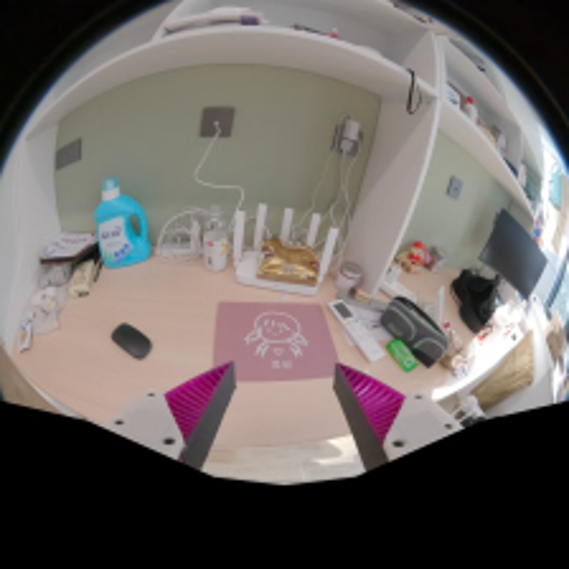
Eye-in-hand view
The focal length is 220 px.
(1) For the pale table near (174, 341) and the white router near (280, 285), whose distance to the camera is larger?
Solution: The white router.
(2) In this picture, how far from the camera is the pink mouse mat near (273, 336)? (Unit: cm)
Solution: 47.6 cm.
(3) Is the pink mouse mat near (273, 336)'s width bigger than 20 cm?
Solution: Yes.
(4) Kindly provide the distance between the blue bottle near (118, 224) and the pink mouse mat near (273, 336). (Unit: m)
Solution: 0.526 m.
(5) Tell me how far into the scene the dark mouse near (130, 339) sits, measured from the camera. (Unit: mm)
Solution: 366 mm.
